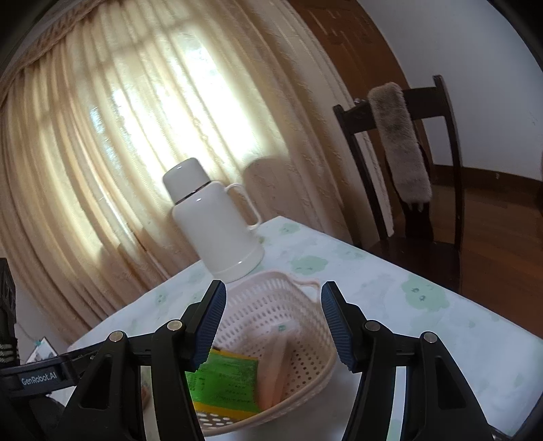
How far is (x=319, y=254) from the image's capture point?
34.5cm

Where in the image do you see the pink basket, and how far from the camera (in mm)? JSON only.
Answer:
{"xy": [305, 360], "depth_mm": 180}

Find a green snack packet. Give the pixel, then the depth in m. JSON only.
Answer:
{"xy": [226, 382], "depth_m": 0.154}

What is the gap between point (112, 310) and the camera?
797 millimetres

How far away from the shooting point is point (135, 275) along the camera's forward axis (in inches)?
33.07

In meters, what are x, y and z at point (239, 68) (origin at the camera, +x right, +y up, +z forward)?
(-0.159, 0.777, 0.779)

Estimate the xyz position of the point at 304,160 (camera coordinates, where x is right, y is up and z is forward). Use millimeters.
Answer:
(164, 354, 1027)

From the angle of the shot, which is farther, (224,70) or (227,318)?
(224,70)

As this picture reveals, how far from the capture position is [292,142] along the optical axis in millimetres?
974

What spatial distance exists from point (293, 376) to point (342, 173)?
109.1 cm

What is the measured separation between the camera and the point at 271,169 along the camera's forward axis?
1015mm

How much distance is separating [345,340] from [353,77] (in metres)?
1.606

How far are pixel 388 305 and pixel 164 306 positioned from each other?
0.463 meters

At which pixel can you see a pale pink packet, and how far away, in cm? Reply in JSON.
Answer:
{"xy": [277, 360], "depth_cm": 18.3}

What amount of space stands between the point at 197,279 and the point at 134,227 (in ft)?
1.956

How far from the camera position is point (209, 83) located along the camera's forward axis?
2.548 ft

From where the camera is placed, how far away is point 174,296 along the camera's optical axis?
0.450m

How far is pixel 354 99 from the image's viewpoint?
1138 millimetres

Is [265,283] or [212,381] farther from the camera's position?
[265,283]

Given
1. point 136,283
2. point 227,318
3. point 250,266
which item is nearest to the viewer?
point 227,318
